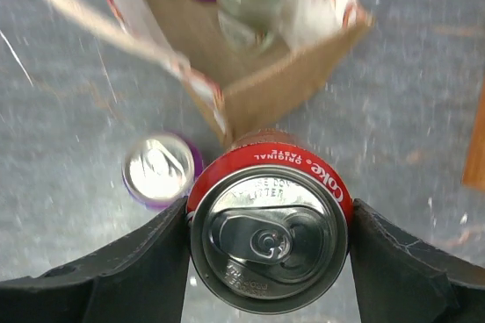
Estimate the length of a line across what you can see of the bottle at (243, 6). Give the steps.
True span ≈ 6.0 cm
Edges: (218, 6), (283, 6)
Span in pixels = 283 - 218 = 65 px
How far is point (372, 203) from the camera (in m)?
0.40
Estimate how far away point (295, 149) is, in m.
0.12
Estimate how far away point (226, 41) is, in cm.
39.1
